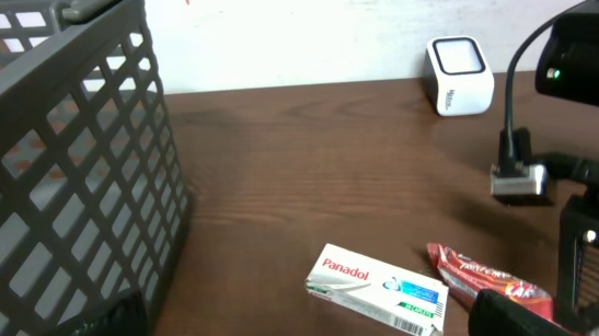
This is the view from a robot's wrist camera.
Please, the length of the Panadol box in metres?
0.126 m
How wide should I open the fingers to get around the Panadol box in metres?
0.054 m
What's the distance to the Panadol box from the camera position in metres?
0.331 m
